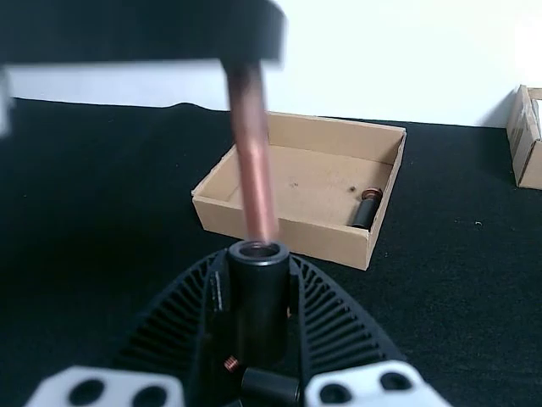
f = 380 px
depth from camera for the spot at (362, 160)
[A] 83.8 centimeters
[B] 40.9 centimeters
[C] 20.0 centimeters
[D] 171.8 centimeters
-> B
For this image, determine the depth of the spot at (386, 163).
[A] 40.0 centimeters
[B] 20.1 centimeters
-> A
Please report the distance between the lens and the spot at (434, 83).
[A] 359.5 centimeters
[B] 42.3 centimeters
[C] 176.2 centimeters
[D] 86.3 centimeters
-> B
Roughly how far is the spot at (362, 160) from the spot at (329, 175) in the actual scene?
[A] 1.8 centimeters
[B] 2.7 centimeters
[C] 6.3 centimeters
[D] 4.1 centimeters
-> D
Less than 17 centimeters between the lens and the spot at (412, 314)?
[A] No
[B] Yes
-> A
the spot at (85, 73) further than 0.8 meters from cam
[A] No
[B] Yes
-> A
